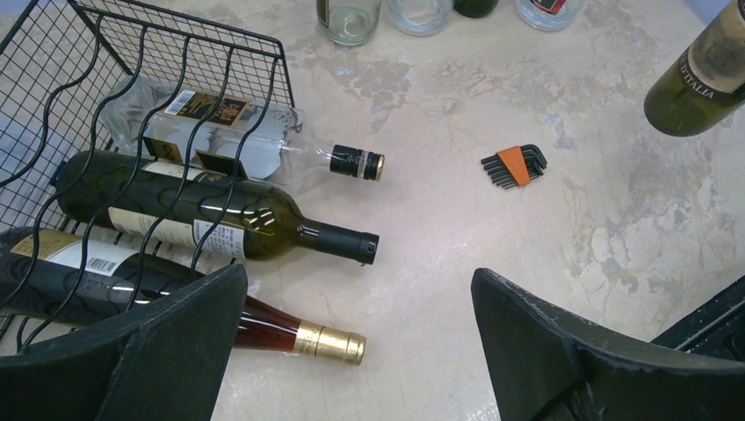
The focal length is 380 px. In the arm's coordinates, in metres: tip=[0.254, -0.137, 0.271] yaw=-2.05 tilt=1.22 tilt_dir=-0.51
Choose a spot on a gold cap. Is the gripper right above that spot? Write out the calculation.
Gold cap: at (324, 342)
Where the gripper would land: (346, 329)
Error right in the picture ≈ -0.019 m
Error up in the picture ≈ -0.015 m
Picture right, in the arm's axes = (cos(yaw), sin(yaw)) = (cos(-2.05), sin(-2.05)) = (-0.461, -0.887)
Picture up, in the arm's axes = (-sin(yaw), cos(yaw)) = (0.887, -0.461)
Move = error right * picture right + error up * picture up = -0.019 * (-0.461, -0.887) + (-0.015) * (0.887, -0.461) = (-0.005, 0.024) m
New position = tip + move = (0.254, -0.137) + (-0.005, 0.024) = (0.249, -0.113) m
Length of the move = sqrt((-0.005)^2 + 0.024^2) = 0.025 m
Lined up (within 0.02 m)? 0.025 >= 0.02, so no
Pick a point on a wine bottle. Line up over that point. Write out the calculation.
Wine bottle: at (697, 94)
Where the gripper would land: (346, 329)
Error right in the picture ≈ 0.323 m
Error up in the picture ≈ 0.207 m
Picture right, in the arm's axes = (cos(yaw), sin(yaw)) = (cos(-2.05), sin(-2.05)) = (-0.461, -0.887)
Picture up, in the arm's axes = (-sin(yaw), cos(yaw)) = (0.887, -0.461)
Move = error right * picture right + error up * picture up = 0.323 * (-0.461, -0.887) + 0.207 * (0.887, -0.461) = (0.035, -0.382) m
New position = tip + move = (0.254, -0.137) + (0.035, -0.382) = (0.289, -0.519) m
Length of the move = sqrt(0.035^2 + (-0.382)^2) = 0.384 m
Lined up to begin with (within 0.02 m)? 0.384 >= 0.02, so no
